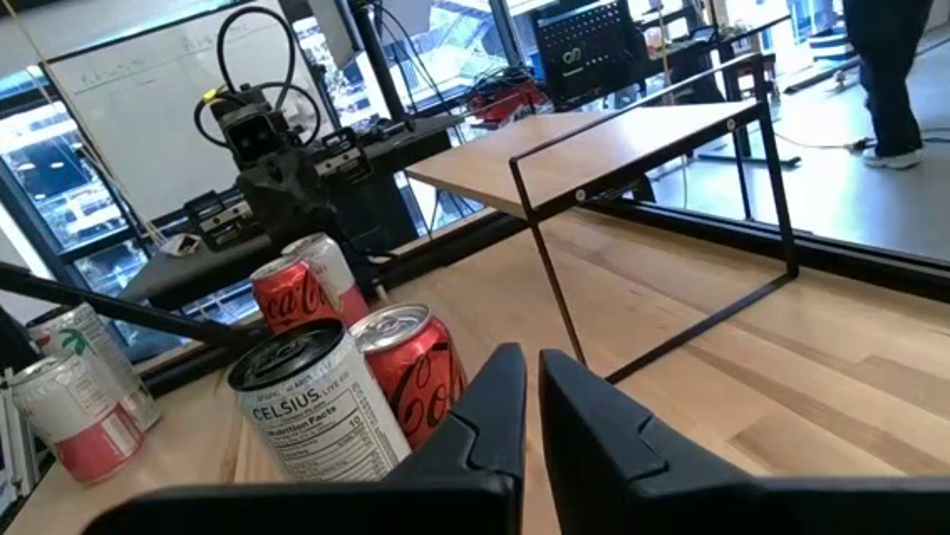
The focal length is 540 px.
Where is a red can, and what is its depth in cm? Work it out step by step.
Location: (289, 292)
Edge pixels: (261, 311), (318, 283)
Apparent size = sqrt((318 - 261)**2 + (311 - 283)**2) = 64 px
Actual size ~ 6.3 cm
Distance from the camera = focal length * actual size / apparent size = 540 * 6.3 / 64 = 53.2 cm
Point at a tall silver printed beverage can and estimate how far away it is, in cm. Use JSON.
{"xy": [69, 331], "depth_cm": 54.5}
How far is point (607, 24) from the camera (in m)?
2.437
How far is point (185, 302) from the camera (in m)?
1.039
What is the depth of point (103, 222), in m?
2.830
